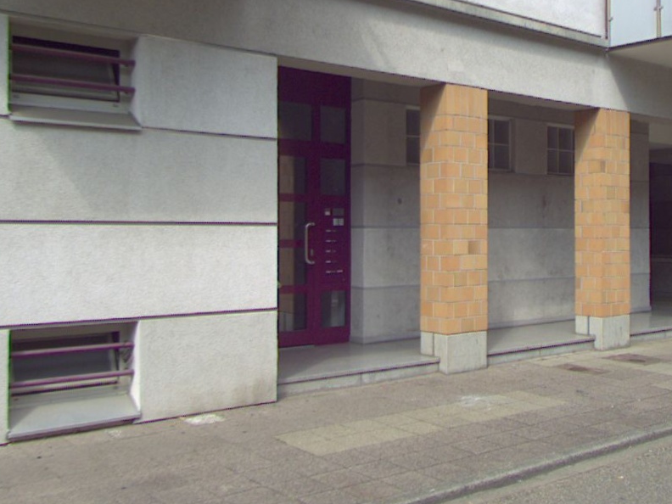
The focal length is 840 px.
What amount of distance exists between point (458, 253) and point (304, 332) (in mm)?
1930

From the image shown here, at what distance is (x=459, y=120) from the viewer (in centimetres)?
837

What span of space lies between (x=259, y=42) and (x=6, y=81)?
2.02 metres

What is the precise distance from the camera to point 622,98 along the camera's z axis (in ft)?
33.0

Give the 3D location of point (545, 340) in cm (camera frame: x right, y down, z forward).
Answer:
(238, 96, 949)

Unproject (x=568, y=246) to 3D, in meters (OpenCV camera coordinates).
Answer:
(3.22, -0.08, 11.51)

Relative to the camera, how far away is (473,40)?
8.45 metres

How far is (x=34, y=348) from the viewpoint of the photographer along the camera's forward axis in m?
6.21

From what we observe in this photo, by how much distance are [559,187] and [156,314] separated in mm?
6743

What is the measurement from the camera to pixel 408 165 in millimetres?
9730

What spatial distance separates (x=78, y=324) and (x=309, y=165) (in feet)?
12.2

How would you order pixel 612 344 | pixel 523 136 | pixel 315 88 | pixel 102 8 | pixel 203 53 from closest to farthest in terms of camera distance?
pixel 102 8 < pixel 203 53 < pixel 315 88 < pixel 612 344 < pixel 523 136

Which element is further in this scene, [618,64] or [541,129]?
[541,129]

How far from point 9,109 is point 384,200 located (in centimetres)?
463

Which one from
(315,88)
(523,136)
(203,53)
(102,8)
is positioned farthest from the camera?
(523,136)

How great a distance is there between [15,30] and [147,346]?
2.36 metres

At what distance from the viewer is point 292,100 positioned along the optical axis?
901 centimetres

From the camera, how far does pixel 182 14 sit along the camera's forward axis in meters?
6.56

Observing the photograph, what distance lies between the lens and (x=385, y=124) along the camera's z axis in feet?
31.3

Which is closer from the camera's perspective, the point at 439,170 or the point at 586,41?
the point at 439,170

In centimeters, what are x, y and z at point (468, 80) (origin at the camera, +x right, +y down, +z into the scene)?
(135, -167, 842)

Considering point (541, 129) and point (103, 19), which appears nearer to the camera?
point (103, 19)

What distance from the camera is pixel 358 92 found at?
9400 mm
